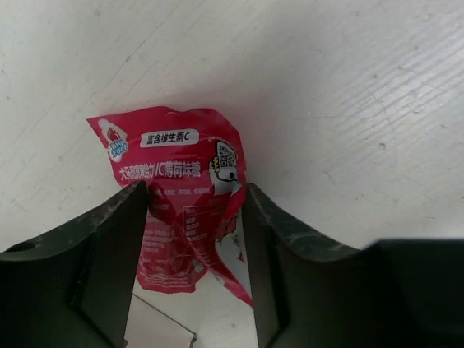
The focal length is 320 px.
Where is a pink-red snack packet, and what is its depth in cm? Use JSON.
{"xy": [187, 154], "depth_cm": 12.7}
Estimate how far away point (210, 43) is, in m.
0.13
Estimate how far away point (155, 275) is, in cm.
14.6
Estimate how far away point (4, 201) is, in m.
0.20
